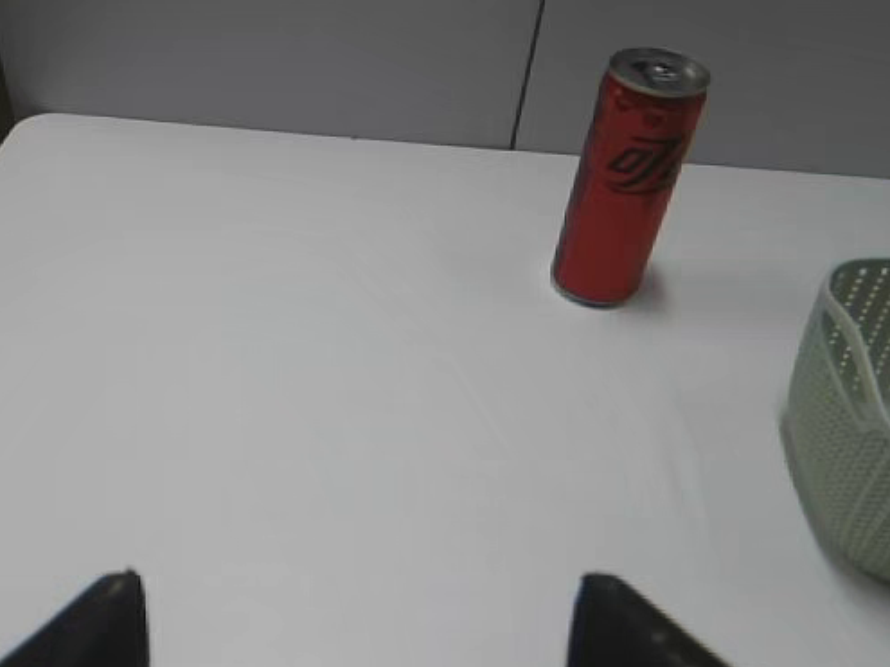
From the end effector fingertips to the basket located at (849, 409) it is 34.2 cm.
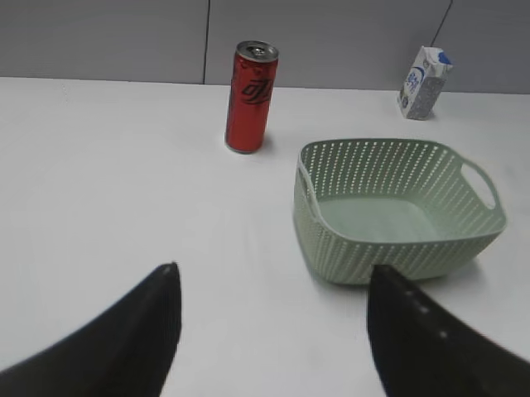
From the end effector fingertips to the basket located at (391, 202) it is 44.1 cm.
